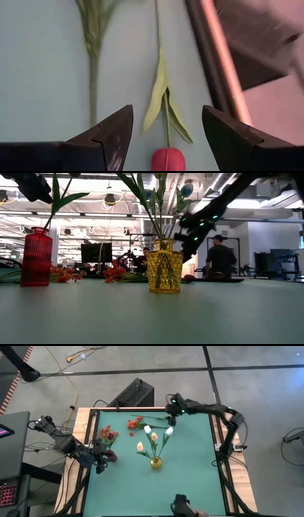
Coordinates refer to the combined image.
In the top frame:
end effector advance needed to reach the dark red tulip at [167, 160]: 2.0 centimeters
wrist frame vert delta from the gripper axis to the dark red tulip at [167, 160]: down: 6.5 centimeters
